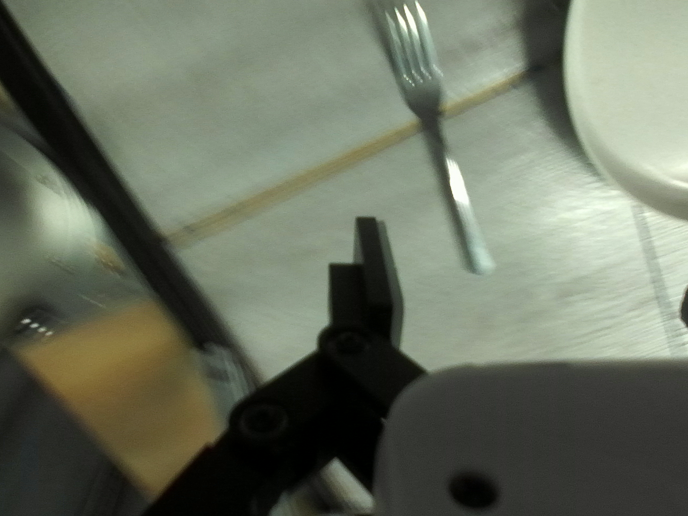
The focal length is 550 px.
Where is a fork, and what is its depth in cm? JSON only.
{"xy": [407, 38], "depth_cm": 31.4}
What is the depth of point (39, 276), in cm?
31.1
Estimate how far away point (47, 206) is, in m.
0.320
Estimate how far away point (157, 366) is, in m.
0.412
